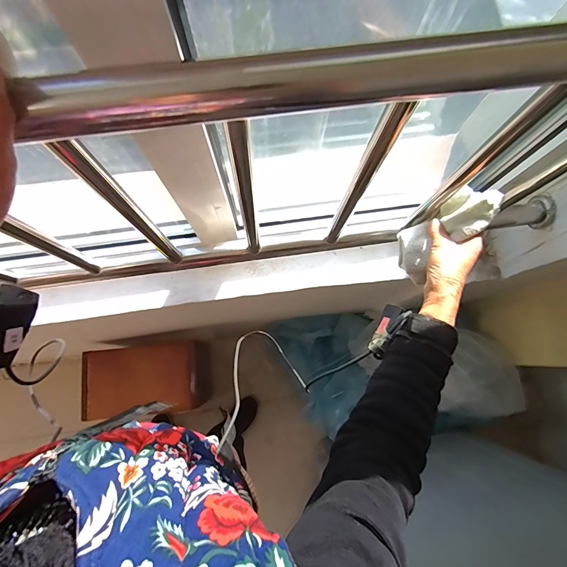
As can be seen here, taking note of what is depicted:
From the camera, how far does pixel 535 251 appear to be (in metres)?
0.634

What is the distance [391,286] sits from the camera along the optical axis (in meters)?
1.095

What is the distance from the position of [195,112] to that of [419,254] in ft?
1.211

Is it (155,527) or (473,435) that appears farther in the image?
(473,435)

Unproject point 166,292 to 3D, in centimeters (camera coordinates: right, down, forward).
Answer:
(-24.5, 1.8, 72.1)

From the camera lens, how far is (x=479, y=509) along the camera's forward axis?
682 mm

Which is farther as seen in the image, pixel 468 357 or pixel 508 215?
pixel 468 357

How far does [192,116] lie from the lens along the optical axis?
0.227m

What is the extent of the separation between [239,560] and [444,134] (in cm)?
67.9

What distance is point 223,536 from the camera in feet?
0.598

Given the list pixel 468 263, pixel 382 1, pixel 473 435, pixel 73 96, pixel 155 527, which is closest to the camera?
pixel 155 527

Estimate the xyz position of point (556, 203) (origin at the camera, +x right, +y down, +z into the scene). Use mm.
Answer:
(450, -131, 568)

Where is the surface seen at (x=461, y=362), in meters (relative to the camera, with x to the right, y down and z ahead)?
(0.523, 0.232, 1.010)

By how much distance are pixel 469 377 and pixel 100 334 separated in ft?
3.679

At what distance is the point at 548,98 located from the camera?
0.940 ft

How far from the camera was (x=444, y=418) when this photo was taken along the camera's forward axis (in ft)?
4.095

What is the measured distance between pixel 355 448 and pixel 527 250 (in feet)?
1.824

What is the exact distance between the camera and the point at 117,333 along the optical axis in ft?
3.531

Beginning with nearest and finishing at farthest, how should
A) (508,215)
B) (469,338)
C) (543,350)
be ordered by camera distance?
(508,215), (543,350), (469,338)

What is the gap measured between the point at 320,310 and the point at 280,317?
134mm

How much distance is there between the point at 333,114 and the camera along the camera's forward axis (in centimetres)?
56.6

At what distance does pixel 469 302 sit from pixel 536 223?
633 millimetres

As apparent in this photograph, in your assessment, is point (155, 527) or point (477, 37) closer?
point (155, 527)
